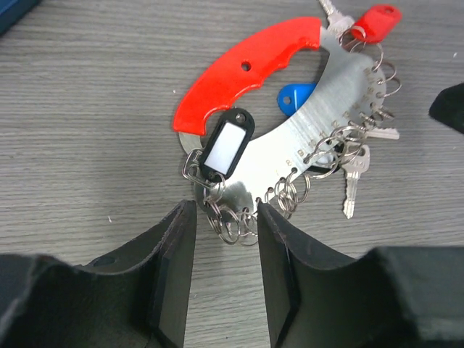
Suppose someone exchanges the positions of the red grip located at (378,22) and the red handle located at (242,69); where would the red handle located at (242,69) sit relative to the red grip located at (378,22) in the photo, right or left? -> Right
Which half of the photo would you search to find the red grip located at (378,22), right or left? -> Right
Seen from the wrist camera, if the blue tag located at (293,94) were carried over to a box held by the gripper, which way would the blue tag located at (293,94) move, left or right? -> Left
